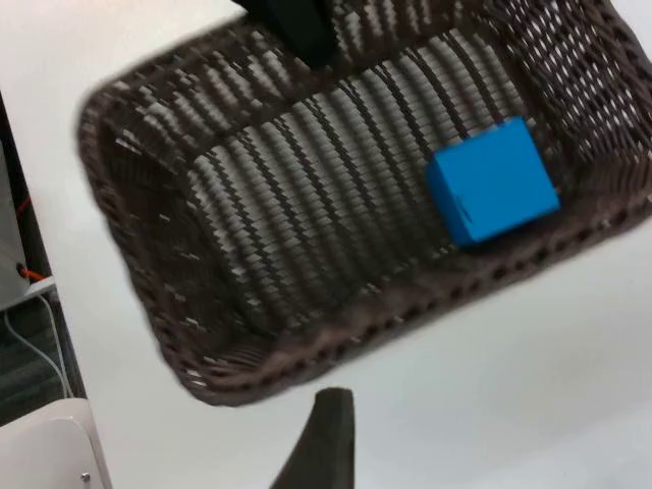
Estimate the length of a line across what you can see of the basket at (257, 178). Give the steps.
Actual size: about 31.9 cm
Edges: (126, 263), (636, 41)
Size in pixels = sqrt((636 - 126)^2 + (263 - 41)^2) = 556 px
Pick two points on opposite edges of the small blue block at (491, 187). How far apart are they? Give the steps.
Actual size: about 6.0 cm
Edges: (470, 138), (509, 229)
Size in pixels = sqrt((509 - 470)^2 + (229 - 138)^2) = 99 px
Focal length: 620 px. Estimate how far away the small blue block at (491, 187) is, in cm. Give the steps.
Depth = focal length * actual size / size in pixels = 620 * 6.0 / 99 = 37.6 cm
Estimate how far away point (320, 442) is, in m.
0.093
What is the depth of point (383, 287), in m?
0.436
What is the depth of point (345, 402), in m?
0.108
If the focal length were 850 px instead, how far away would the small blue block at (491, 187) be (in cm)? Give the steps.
Depth = focal length * actual size / size in pixels = 850 * 6.0 / 99 = 51.5 cm
